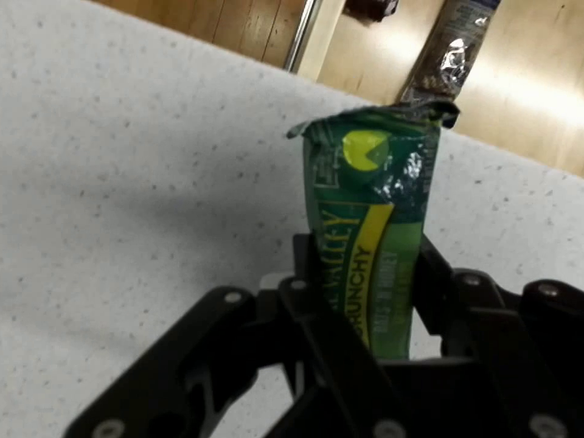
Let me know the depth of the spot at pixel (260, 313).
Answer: About 122 mm
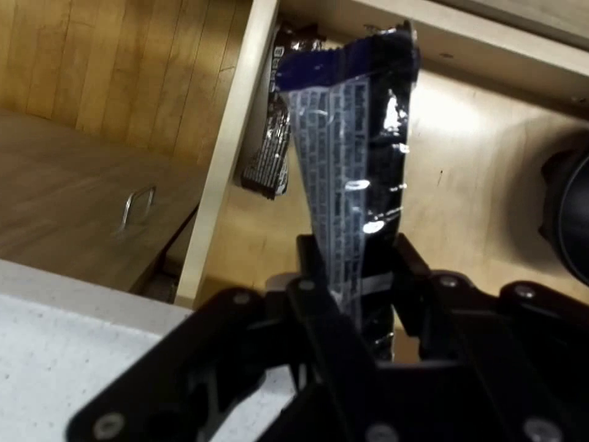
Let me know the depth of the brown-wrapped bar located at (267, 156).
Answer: About 336 mm
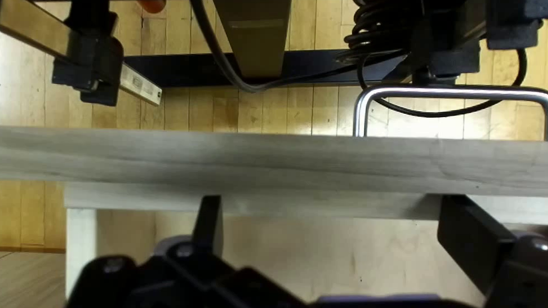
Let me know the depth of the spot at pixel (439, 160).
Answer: About 145 mm
